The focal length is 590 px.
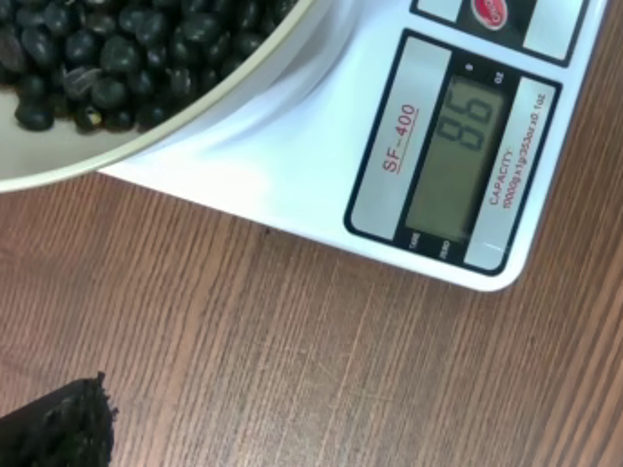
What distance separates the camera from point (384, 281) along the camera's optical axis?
21.0cm

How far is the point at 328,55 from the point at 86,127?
7.3 centimetres

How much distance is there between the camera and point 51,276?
0.753ft

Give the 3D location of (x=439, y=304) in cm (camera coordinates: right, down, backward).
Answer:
(4.6, 2.6, -20.8)

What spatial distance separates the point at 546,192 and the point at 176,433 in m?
0.16

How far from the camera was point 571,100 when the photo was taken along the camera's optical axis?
18.2 cm

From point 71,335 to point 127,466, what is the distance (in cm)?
5.2

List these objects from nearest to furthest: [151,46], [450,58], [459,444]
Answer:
[151,46] → [450,58] → [459,444]

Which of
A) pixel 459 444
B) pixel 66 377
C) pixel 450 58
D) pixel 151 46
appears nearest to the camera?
pixel 151 46

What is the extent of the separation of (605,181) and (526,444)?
0.10m

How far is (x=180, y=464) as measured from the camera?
0.23 m

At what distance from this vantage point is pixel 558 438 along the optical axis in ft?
0.67

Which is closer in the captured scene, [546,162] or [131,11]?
[131,11]

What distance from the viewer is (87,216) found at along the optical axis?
0.741 feet

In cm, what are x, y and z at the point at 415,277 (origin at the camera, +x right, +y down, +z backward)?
(3.8, 1.6, -20.9)

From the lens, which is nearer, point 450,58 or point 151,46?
point 151,46

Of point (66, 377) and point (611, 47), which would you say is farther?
point (66, 377)

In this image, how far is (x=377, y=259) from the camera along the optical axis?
191 millimetres

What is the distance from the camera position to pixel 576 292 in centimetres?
20.0

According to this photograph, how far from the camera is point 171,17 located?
0.16m

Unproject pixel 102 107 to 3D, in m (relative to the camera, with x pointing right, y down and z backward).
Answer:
(-0.056, -0.034, -0.168)

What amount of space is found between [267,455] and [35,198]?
12.5 centimetres

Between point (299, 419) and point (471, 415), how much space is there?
0.06 meters
